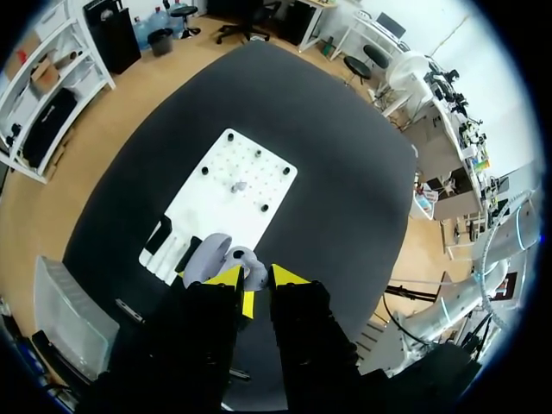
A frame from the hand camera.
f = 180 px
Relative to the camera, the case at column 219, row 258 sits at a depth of 4.6 in.
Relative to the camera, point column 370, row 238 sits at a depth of 13.8 in.
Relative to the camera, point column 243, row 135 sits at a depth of 13.3 in.
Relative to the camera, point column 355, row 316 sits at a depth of 12.1 in.
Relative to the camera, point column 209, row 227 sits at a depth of 11.3 in.
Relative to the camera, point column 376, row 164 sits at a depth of 15.7 in.
